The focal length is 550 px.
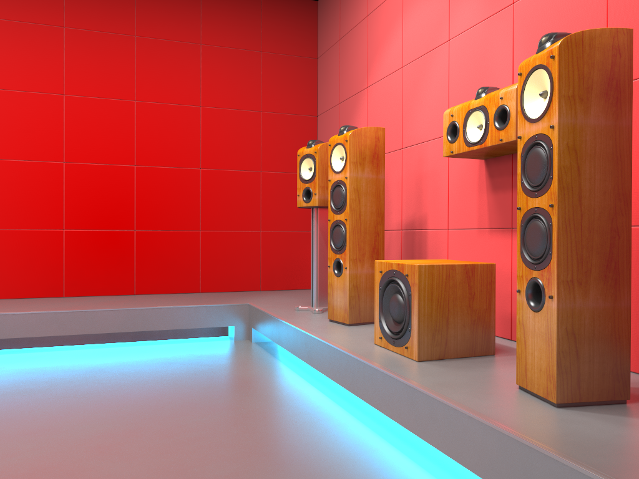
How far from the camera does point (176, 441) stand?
1917mm

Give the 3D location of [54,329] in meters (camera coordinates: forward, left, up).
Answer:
(3.36, 1.61, -0.55)

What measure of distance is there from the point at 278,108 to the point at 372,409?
3051mm

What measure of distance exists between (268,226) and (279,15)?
5.85 ft

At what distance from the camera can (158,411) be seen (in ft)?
7.35

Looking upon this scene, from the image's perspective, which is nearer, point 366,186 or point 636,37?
point 636,37

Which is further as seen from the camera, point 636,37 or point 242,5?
point 242,5

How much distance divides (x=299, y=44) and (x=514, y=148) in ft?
9.57

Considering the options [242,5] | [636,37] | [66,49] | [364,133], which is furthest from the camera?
[242,5]

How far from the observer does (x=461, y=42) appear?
2822 millimetres

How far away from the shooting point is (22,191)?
13.1ft

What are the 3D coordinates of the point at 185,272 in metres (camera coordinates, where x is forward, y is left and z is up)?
(4.41, 1.07, -0.27)

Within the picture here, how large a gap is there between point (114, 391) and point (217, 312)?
122cm

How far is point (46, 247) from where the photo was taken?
160 inches

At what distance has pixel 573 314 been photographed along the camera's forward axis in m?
1.50

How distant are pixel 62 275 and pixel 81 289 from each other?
0.55 feet

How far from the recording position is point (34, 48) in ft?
13.2

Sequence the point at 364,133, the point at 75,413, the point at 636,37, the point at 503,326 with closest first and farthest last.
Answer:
the point at 636,37, the point at 75,413, the point at 503,326, the point at 364,133

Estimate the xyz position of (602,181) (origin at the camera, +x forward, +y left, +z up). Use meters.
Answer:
(1.52, -0.78, 0.16)

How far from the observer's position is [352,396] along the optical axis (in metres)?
2.45

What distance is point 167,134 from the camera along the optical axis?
436 cm

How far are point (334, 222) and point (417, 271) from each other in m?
0.98
